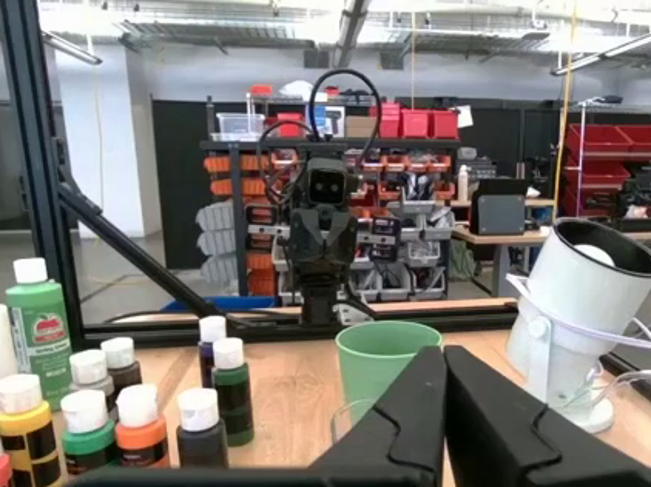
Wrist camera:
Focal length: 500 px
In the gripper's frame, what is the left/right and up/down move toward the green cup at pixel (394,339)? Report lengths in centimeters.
1.1 to the left and 14.7 down
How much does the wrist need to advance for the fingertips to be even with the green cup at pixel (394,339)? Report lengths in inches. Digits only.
11.5
